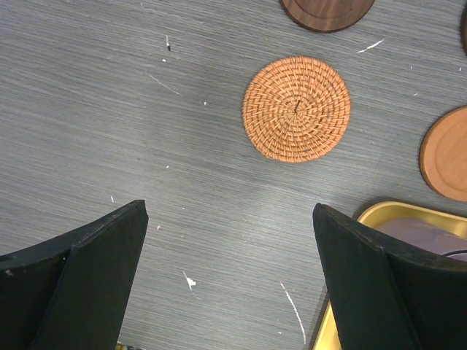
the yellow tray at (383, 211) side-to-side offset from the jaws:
right 14.5 centimetres
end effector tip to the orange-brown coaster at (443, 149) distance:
23.0 centimetres
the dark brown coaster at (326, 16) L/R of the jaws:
right
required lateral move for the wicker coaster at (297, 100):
right
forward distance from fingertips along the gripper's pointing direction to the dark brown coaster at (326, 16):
18.4 centimetres
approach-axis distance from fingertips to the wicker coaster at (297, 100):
14.0 centimetres
